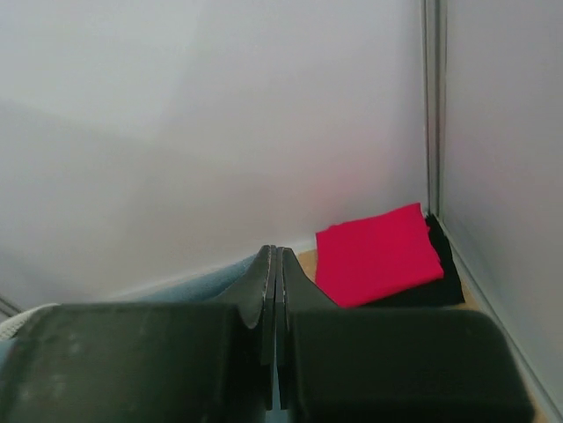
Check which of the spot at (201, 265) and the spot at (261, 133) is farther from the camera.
spot at (201, 265)

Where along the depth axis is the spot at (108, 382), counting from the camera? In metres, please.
0.030

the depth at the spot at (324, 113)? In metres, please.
0.687

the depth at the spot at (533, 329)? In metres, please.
0.549

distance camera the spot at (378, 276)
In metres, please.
0.677

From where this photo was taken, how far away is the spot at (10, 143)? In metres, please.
0.667

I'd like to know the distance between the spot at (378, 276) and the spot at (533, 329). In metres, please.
0.258

